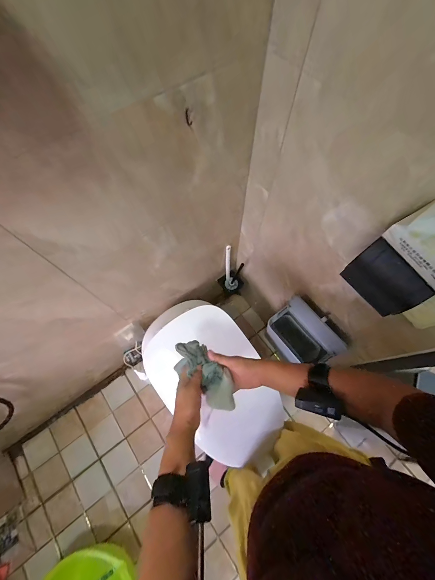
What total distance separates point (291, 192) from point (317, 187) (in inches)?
3.68

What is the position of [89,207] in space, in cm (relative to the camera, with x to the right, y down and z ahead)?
(-27.9, -18.0, 50.9)

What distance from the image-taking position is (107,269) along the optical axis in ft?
2.35

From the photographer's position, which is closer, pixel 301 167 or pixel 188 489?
pixel 188 489

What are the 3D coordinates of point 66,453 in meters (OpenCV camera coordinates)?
(-0.752, 0.812, 1.165)

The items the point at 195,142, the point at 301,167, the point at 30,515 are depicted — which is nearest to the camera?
the point at 195,142

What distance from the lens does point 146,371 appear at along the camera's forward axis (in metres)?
0.91

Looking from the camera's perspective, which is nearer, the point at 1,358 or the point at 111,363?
the point at 1,358

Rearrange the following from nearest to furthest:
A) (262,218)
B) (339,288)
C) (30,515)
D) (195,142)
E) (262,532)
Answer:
(262,532), (195,142), (339,288), (262,218), (30,515)

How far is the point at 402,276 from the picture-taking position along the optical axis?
0.40 m

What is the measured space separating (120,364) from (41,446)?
1.757ft

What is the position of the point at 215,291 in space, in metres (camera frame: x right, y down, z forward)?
(-0.011, 0.008, 1.255)

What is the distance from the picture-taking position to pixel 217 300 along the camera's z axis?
1.27m

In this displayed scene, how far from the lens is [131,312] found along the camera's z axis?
946mm

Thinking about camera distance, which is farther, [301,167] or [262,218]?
[262,218]

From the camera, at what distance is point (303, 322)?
92.7 centimetres

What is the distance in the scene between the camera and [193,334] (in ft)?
3.11

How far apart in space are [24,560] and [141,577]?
4.295 ft

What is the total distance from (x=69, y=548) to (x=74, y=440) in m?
0.41

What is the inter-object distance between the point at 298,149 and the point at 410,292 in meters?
0.41

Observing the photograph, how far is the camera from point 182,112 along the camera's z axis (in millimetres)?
454

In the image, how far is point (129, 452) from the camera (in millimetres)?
1193

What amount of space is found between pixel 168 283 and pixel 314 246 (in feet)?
2.02
